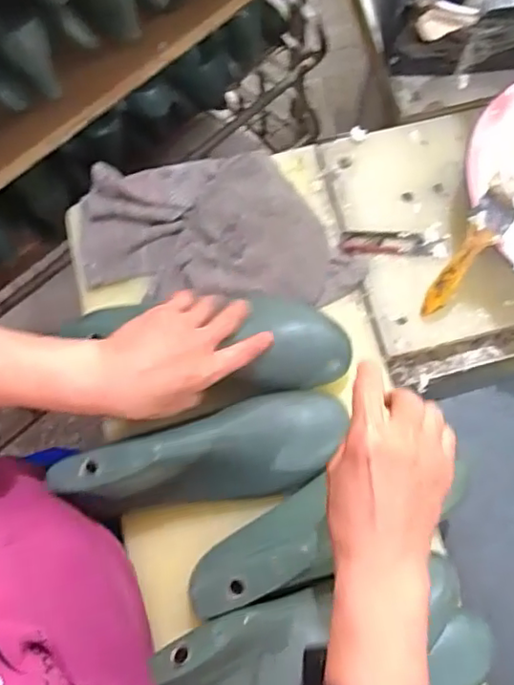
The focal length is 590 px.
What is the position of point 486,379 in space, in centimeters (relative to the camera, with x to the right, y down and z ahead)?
(24.6, 4.0, 61.5)

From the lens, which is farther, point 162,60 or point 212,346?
point 162,60

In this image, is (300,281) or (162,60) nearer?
(300,281)

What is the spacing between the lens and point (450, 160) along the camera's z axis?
60.8 cm

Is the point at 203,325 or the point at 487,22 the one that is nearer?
the point at 203,325

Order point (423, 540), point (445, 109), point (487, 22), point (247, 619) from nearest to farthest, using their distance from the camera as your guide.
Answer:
point (423, 540) → point (247, 619) → point (487, 22) → point (445, 109)

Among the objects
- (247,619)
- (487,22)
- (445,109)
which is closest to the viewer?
(247,619)

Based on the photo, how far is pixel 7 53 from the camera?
0.625 m

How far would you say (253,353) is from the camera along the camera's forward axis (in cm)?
49.8

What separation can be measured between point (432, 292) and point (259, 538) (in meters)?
0.270

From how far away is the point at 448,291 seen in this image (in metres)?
0.539

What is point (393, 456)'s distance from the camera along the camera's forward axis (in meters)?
0.351

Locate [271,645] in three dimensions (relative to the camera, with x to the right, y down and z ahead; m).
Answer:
(0.012, 0.219, 0.427)

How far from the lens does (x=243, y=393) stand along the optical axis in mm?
522

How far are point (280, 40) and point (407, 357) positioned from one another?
0.615 meters

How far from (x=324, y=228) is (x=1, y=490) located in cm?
36.3

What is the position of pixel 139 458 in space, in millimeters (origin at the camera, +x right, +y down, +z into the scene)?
(-89, 88, 458)

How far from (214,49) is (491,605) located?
0.772m

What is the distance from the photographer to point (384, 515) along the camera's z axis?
34.1 centimetres

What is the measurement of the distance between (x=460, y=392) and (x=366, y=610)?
0.338m

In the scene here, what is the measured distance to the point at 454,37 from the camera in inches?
22.61

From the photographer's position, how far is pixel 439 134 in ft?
2.026

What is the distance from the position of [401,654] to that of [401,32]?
56.0cm
